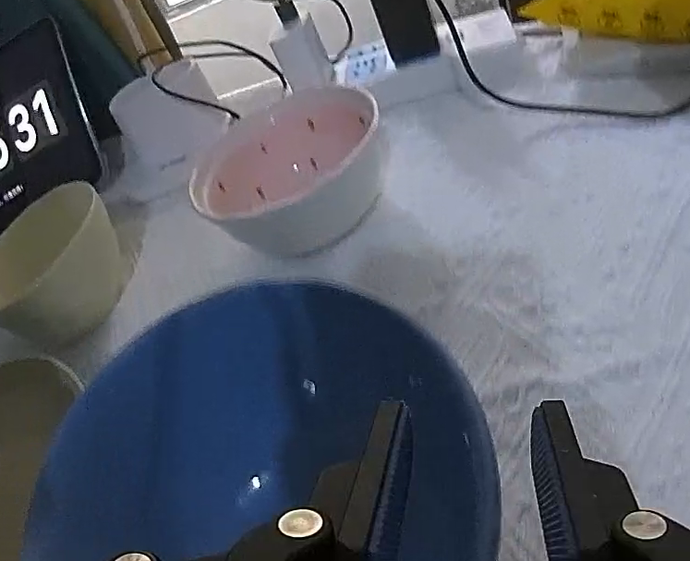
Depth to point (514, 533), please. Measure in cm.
18.5 cm
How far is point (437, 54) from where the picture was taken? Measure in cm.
38.9 cm
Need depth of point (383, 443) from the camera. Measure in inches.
4.1 in
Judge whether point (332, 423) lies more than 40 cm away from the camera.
No
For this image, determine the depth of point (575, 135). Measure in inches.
12.3 in
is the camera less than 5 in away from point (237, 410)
No
